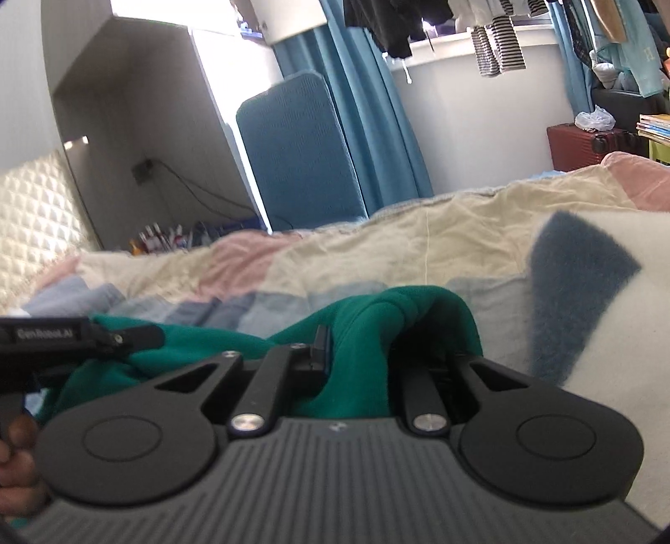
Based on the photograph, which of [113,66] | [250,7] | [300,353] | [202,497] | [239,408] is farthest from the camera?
[250,7]

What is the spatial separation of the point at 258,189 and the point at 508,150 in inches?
62.39

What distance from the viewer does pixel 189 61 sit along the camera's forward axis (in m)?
0.913

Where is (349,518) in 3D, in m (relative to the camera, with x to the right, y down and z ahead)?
(0.001, 0.037, 0.035)

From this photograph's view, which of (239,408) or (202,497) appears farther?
(239,408)

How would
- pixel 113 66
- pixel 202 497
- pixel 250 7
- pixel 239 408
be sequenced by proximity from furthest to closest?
pixel 250 7
pixel 113 66
pixel 239 408
pixel 202 497

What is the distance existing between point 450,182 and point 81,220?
6.535 ft

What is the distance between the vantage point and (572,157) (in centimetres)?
136.3

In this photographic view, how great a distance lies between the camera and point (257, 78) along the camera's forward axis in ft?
4.377

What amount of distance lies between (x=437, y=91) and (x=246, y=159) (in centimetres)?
127.8

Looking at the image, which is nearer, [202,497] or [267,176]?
[202,497]

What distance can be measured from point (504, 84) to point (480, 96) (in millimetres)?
194

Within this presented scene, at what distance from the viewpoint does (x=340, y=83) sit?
161.2 cm

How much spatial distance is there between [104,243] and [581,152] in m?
2.262

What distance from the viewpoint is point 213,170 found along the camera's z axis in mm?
1124

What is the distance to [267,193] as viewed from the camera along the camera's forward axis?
1.113 m

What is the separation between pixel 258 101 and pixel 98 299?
866 millimetres

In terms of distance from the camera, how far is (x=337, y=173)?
1.016 metres

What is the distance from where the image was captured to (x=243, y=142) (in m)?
1.059

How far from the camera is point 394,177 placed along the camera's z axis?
175.9 centimetres

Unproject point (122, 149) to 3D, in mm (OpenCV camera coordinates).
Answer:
(-951, -498, 1016)

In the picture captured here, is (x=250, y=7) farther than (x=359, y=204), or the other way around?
(x=250, y=7)

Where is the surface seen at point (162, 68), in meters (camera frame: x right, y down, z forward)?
(-0.749, -0.812, 0.928)
